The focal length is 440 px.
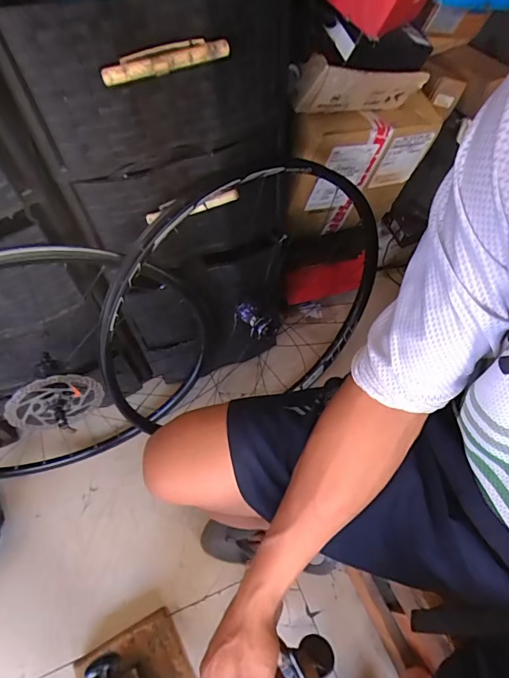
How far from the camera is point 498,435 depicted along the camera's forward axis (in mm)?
336

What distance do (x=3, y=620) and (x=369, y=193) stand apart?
1117 mm

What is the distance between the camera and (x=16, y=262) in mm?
556

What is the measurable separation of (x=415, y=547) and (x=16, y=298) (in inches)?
24.24

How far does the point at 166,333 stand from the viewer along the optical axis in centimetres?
87.1

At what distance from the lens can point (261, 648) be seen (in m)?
0.397

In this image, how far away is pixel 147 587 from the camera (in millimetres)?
873

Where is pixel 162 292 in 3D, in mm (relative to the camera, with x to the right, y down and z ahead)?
(-153, -77, 722)

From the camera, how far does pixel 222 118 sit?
564mm

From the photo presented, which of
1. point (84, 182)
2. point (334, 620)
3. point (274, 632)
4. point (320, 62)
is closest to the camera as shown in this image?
point (274, 632)

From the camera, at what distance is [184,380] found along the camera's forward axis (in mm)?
1014

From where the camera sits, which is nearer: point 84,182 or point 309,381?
point 84,182

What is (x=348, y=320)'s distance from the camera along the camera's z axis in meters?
1.005

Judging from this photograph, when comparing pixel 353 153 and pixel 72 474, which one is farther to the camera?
pixel 72 474

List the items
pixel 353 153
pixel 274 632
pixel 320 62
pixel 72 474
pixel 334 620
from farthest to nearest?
pixel 72 474, pixel 334 620, pixel 353 153, pixel 320 62, pixel 274 632

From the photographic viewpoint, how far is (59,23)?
422 millimetres

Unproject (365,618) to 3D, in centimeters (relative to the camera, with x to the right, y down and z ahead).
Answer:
(21.5, 54.3, 84.6)

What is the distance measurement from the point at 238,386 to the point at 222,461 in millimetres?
594

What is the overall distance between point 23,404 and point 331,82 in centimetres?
70.8

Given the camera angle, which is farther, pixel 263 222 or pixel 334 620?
pixel 334 620

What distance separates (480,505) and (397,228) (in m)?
0.756

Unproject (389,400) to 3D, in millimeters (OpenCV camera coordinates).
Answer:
(117, 54, 378)

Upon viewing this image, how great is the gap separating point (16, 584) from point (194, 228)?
0.793 m
